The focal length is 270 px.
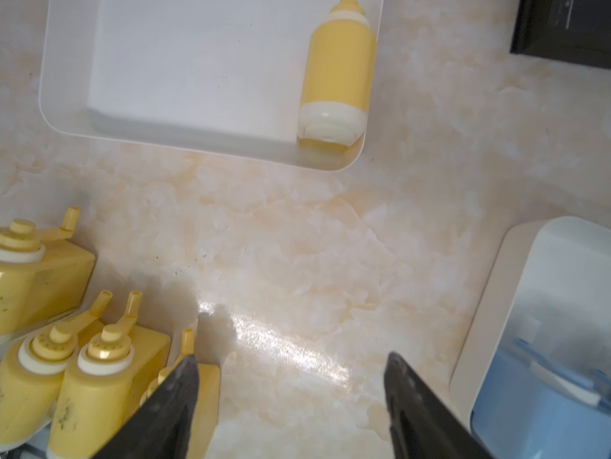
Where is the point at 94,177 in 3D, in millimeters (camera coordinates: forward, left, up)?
(256, 208, 48)

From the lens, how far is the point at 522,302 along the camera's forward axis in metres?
0.263

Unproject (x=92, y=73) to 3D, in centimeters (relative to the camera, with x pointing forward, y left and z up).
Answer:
(25.3, 21.1, 14.4)

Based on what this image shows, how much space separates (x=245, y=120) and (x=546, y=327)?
0.333 m

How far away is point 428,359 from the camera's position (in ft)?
0.874

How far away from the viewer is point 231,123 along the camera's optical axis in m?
0.255

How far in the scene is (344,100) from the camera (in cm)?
17.3

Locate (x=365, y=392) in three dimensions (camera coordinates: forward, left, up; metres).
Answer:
(0.267, -0.056, -0.144)

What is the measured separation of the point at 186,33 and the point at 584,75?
0.373m

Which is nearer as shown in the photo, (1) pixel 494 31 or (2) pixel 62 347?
(2) pixel 62 347

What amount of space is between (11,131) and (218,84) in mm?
214

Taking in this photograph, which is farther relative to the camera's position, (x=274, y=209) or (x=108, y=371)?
(x=274, y=209)

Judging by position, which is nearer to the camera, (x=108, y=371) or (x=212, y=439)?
(x=108, y=371)

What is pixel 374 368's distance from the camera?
266 mm

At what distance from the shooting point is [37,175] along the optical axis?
255 millimetres

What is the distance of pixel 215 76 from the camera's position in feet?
0.831

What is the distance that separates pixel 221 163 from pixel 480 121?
0.246m

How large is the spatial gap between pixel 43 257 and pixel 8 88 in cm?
18.1

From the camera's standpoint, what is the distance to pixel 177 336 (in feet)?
0.860

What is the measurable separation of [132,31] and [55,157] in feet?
0.455

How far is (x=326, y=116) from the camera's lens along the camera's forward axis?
173 mm
